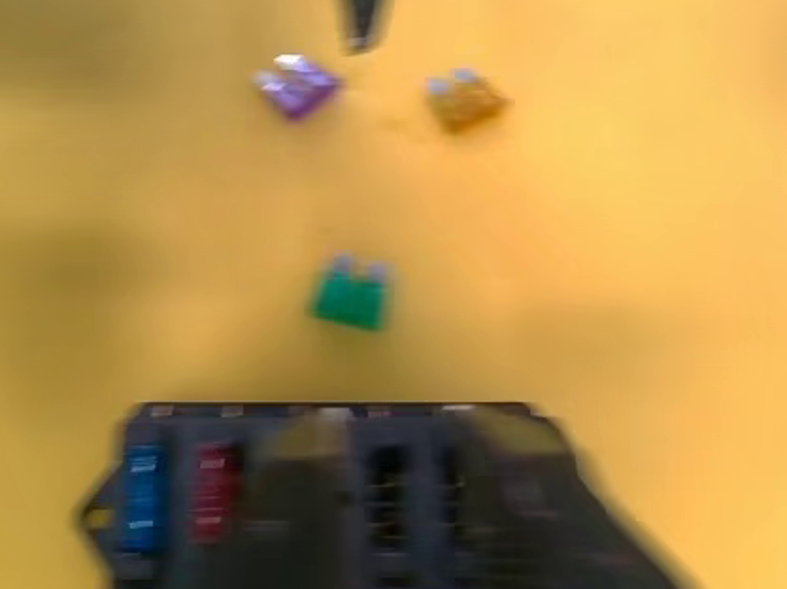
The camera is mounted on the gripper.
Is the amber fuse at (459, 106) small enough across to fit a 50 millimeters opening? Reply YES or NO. YES.
